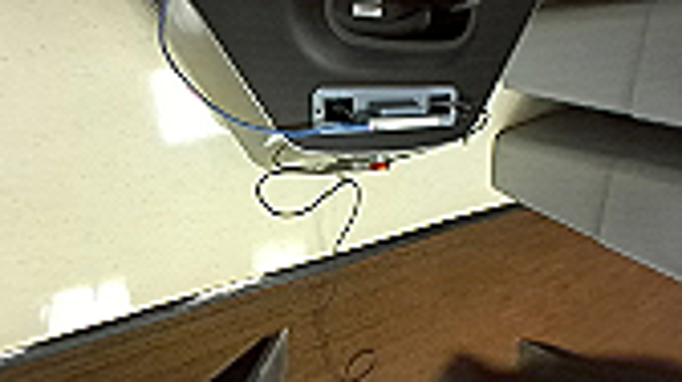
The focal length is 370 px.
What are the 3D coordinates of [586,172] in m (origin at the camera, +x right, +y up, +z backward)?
(0.587, 0.044, -0.879)

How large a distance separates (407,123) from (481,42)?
186 mm

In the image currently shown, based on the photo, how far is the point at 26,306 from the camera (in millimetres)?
695

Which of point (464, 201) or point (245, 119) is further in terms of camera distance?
point (464, 201)

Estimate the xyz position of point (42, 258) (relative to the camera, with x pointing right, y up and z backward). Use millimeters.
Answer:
(-559, -125, -688)

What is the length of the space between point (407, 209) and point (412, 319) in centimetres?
43.6

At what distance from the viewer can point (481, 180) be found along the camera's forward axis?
3.724ft

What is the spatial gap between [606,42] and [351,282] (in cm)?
83.9

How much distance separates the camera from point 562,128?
1050mm

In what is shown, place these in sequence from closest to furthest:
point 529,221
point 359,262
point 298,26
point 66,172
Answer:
1. point 298,26
2. point 66,172
3. point 359,262
4. point 529,221

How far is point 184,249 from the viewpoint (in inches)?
31.21

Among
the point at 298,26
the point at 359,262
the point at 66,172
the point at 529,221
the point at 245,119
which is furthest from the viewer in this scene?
the point at 529,221

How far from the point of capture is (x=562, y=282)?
158.9 cm

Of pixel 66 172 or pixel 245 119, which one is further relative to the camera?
pixel 66 172

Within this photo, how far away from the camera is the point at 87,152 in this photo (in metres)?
0.672

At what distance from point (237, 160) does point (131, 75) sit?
0.798ft

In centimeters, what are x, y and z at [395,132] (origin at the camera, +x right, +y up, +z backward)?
(7.3, 7.9, -49.4)

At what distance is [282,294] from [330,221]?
252 millimetres

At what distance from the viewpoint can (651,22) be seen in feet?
2.282

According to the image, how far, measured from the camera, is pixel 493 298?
4.612 feet

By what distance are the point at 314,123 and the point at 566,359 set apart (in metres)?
0.369

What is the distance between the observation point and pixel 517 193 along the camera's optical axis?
1075 millimetres

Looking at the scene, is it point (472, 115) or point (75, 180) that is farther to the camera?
point (75, 180)
